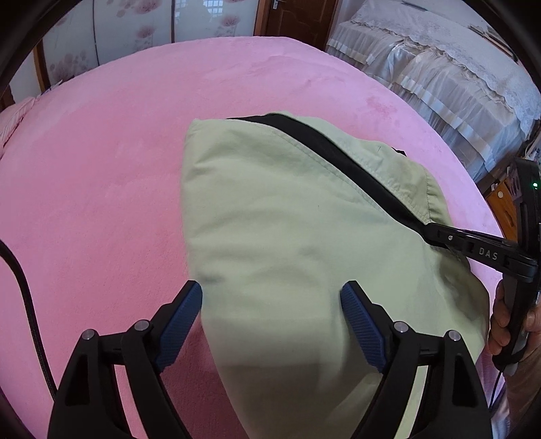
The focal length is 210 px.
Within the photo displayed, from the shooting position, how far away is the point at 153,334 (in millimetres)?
63

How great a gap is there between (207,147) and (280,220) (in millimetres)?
79

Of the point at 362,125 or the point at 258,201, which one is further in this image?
the point at 362,125

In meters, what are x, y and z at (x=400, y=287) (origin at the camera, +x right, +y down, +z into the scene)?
(0.101, 0.045, 0.132)

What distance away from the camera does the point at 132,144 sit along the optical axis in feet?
0.704

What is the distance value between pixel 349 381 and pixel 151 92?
0.523 metres

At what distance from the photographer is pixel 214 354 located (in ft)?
0.326

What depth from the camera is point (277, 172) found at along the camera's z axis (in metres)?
0.148

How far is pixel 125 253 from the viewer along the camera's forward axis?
0.141 meters

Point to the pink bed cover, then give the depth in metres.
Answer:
[101, 169], 0.186 metres

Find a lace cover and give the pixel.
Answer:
(440, 68)

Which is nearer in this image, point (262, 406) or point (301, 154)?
point (262, 406)

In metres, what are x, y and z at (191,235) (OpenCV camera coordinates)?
(-0.051, 0.004, 0.130)

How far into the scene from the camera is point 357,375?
96 millimetres

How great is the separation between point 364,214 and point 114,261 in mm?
208

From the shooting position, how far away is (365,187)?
16.4 centimetres

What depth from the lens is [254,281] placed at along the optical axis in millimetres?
113

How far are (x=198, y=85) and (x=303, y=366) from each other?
0.459 m

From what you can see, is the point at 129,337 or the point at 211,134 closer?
the point at 129,337

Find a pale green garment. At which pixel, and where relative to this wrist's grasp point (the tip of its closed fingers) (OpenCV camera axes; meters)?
(287,220), offset (0.012, -0.040, 0.002)

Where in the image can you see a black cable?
(20,277)
